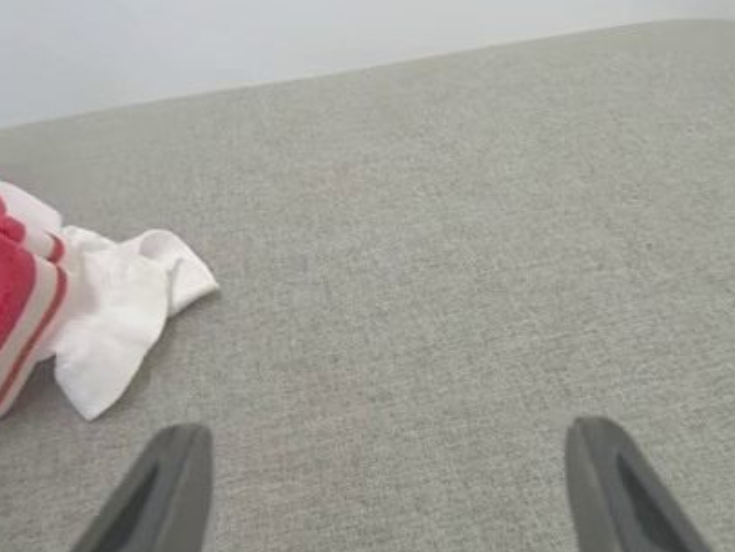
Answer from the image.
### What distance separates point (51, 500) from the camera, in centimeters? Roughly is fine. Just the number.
22

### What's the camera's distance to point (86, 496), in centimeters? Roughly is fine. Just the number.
22

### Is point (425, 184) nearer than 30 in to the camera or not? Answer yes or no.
Yes

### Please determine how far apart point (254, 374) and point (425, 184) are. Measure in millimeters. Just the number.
118

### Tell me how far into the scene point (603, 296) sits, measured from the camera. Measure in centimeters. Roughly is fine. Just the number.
27

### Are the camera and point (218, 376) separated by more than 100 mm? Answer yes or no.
Yes

